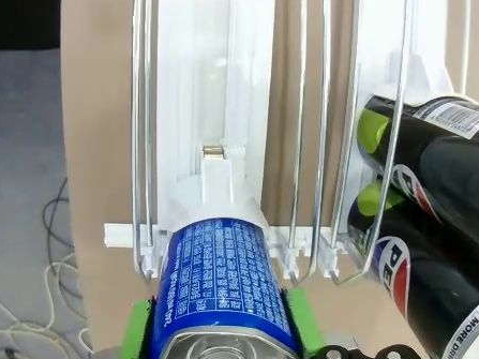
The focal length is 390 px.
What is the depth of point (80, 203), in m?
0.248
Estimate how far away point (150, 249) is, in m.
0.247
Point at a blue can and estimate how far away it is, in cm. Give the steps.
Position in the image: (219, 288)
Edge pixels: (152, 322), (290, 322)
Span in the image = 290 − 152 = 138 px
Actual span ≈ 4.7 cm
Distance = focal length × actual span / span in the image = 390 × 4.7 / 138 = 13.3 cm
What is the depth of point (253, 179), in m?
0.235
